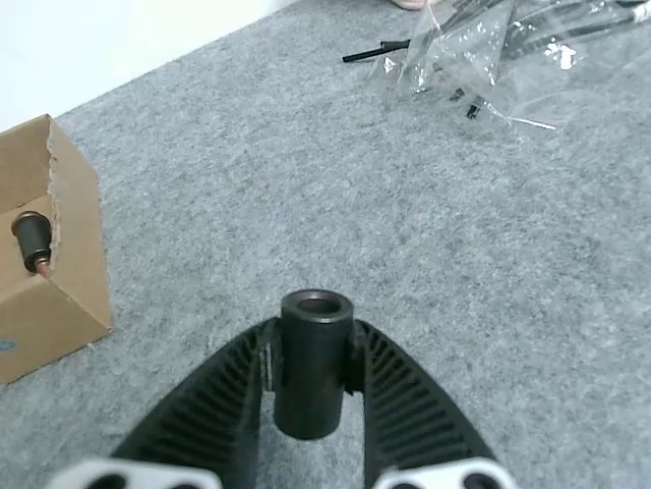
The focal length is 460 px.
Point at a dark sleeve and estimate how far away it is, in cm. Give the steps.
Position in the image: (312, 376)
Edges: (300, 438), (322, 291)
Size in pixels = sqrt((322 - 300)**2 + (438 - 291)**2) = 149 px
Real size ~ 4.2 cm
Distance = focal length * real size / size in pixels = 460 * 4.2 / 149 = 13.0 cm
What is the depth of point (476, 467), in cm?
7.7
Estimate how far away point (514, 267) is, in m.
0.211
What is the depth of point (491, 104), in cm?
26.6
